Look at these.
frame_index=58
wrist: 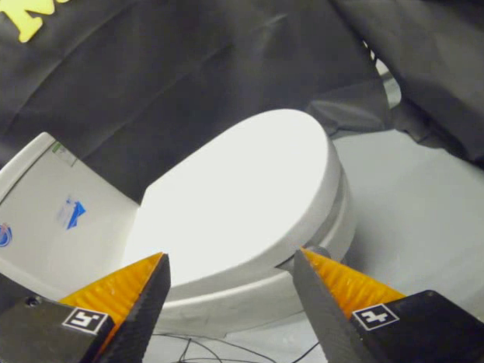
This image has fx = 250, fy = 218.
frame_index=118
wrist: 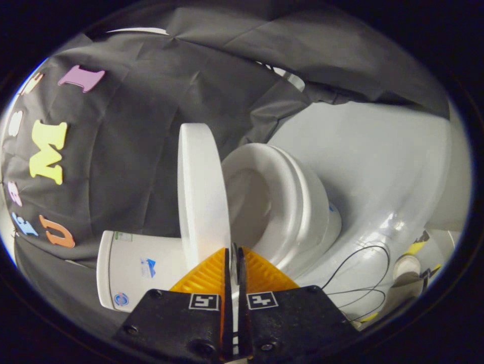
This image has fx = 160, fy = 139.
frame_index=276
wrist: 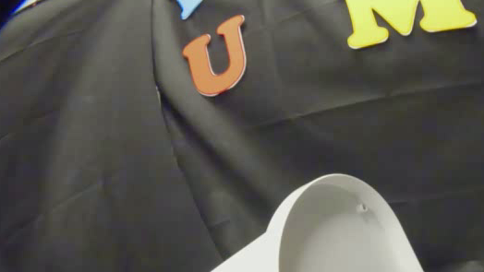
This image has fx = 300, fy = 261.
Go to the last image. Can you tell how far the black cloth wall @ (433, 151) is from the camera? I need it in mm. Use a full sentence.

The black cloth wall @ (433, 151) lies at roughly 814mm from the camera.

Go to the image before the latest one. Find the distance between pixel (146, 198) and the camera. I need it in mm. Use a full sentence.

Pixel (146, 198) appears at a camera distance of 920mm.

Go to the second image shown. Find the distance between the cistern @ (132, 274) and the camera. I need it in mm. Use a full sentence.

Measured from the camera, the cistern @ (132, 274) is 319mm away.

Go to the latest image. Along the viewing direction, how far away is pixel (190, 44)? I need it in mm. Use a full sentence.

From the lens, pixel (190, 44) is about 1309mm away.

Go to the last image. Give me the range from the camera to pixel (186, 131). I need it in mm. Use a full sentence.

From the lens, pixel (186, 131) is about 1404mm away.

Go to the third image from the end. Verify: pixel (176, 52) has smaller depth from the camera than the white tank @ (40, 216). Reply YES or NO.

NO

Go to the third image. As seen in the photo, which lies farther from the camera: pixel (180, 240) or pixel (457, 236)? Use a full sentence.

Of pixel (180, 240) and pixel (457, 236), the camera is farther from pixel (180, 240).

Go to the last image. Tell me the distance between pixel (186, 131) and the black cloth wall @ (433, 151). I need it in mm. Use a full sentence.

The direct distance between pixel (186, 131) and the black cloth wall @ (433, 151) works out to 1061mm.

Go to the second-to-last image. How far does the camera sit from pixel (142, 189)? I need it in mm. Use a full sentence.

The picture puts pixel (142, 189) at a depth of 880mm.

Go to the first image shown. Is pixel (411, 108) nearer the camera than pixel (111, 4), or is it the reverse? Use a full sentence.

Of pixel (411, 108) and pixel (111, 4), the camera is closer to pixel (111, 4).

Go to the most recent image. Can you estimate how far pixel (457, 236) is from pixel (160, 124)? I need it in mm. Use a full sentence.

As the crow flies, pixel (160, 124) to pixel (457, 236) is 1411mm.

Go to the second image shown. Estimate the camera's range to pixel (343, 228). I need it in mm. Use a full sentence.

From the lens, pixel (343, 228) is about 508mm away.

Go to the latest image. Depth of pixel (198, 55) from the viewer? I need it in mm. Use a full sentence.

The depth at pixel (198, 55) is 1288mm.

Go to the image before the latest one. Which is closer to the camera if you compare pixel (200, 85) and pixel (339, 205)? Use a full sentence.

Comparing pixel (200, 85) and pixel (339, 205), the smaller distance from the camera belongs to pixel (339, 205).

